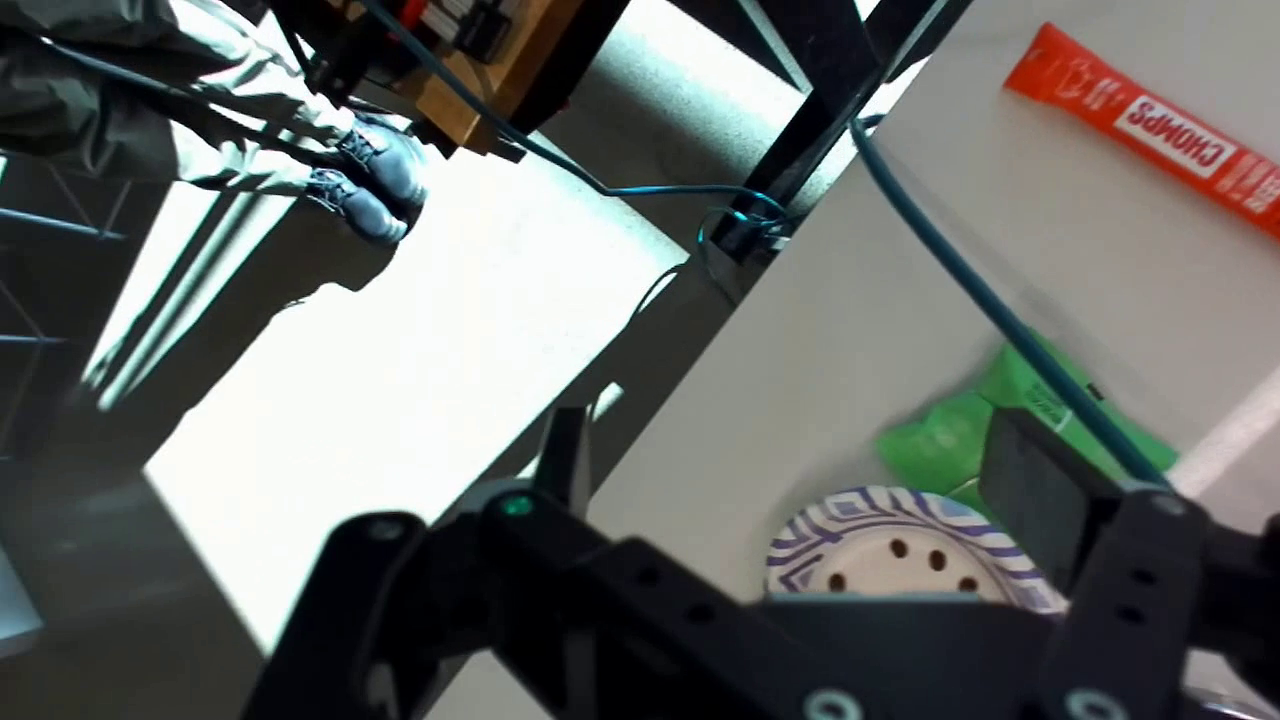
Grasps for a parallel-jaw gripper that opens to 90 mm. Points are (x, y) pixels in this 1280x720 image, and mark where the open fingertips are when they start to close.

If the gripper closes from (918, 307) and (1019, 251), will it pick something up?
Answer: Yes

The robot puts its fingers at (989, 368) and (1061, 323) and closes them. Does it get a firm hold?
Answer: Yes

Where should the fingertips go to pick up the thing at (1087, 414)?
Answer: [[937, 299], [996, 258]]

